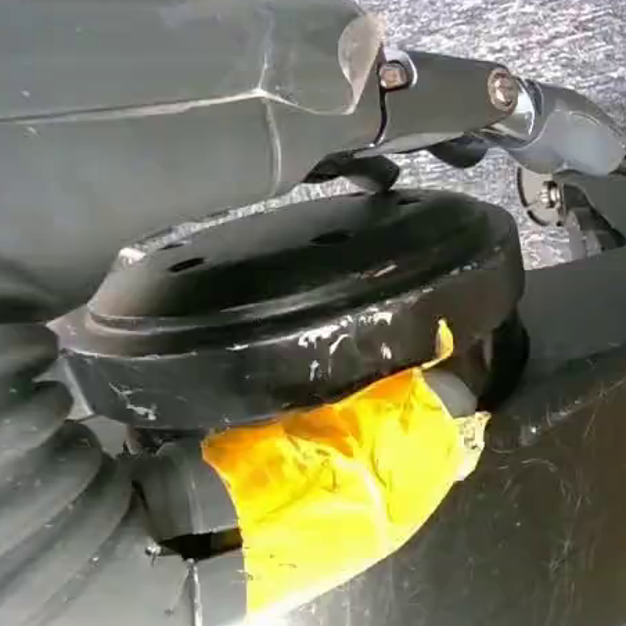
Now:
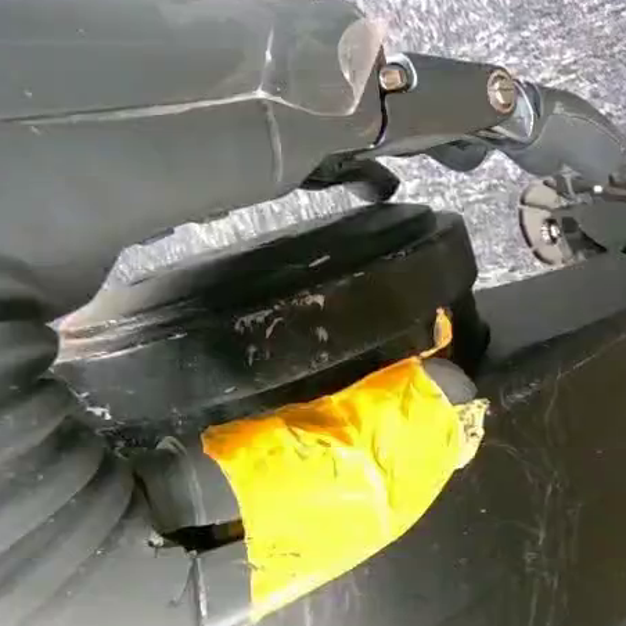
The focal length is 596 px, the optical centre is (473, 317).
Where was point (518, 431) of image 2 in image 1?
[560, 449]
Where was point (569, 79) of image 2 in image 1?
[585, 36]
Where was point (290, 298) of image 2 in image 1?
[357, 314]
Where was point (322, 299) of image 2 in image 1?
[390, 317]
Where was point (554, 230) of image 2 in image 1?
[554, 194]
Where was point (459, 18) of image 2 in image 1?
out of view
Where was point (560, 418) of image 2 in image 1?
[596, 434]
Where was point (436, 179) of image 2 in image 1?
hidden
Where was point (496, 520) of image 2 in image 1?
[529, 532]
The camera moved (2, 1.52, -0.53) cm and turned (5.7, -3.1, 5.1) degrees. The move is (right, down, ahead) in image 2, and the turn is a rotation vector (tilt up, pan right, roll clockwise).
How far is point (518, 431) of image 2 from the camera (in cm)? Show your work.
Match in image 1: (560, 449)
Lens distortion: small
With the camera's turn undone = (560, 449) rotated by (-5.7, 3.1, -5.1) degrees = (611, 504)
Shift in x = 611 - 518 = 93 px
Pixels from centre = 611 - 473 = 138 px
Depth = (focal length * move right - pixels from centre * move ahead) / shift = (596 * 2 - 138 * (-0.53)) / 93 = (1192 - (-73.14)) / 93 = 1265.14 / 93 = 13.6 cm
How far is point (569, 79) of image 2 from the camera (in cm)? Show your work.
Match in image 1: (585, 36)
Lens distortion: small
With the camera's turn undone = (585, 36) rotated by (-5.7, 3.1, -5.1) degrees = (591, 93)
Shift in x = 591 - 569 = 22 px
Pixels from centre = 591 - 473 = 118 px
Depth = (focal length * move right - pixels from centre * move ahead) / shift = (596 * 2 - 118 * (-0.53)) / 22 = (1192 - (-62.54)) / 22 = 1254.54 / 22 = 57.0 cm
